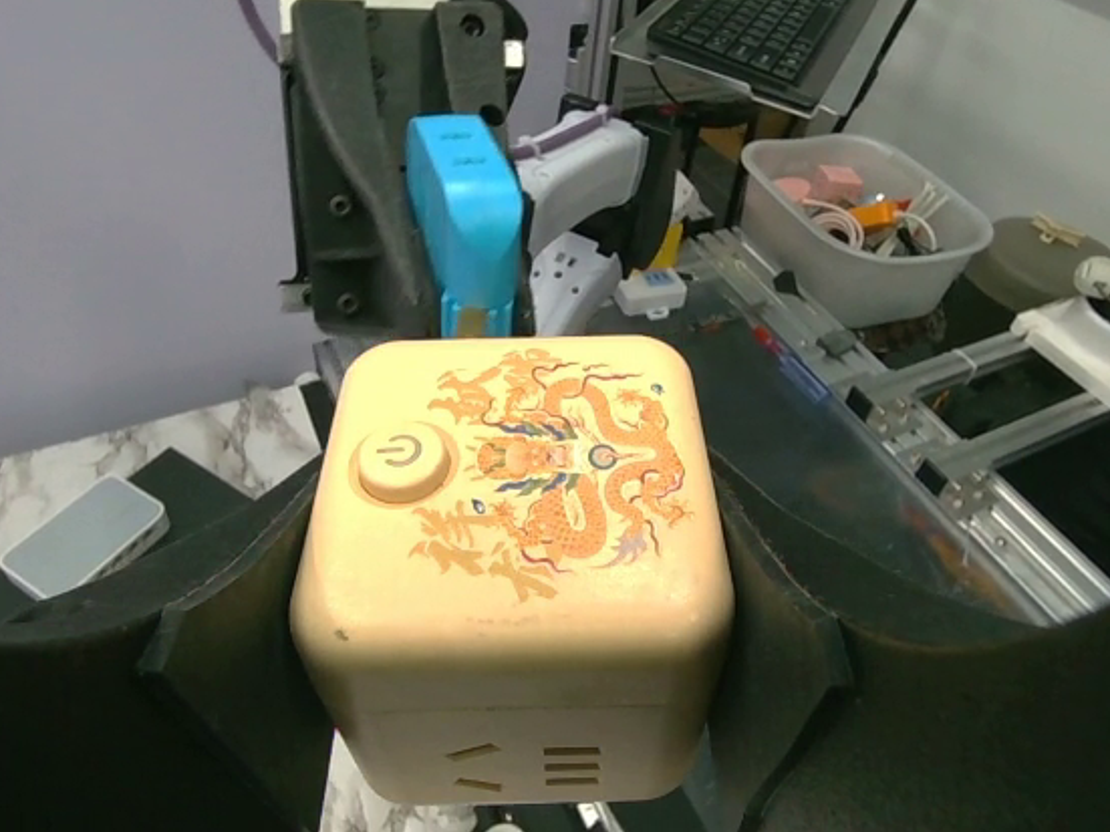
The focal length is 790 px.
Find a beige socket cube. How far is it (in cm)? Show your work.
Location: (510, 613)
Edge pixels: (299, 576), (726, 565)
Apparent span = sqrt((726 - 299)^2 + (576 - 565)^2) = 427 px
True span ≈ 5.4 cm
Distance from the camera = focal length * true span / apparent span = 790 * 5.4 / 427 = 10.0 cm
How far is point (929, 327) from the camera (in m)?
1.193
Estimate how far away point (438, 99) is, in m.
0.244
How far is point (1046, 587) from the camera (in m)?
0.722
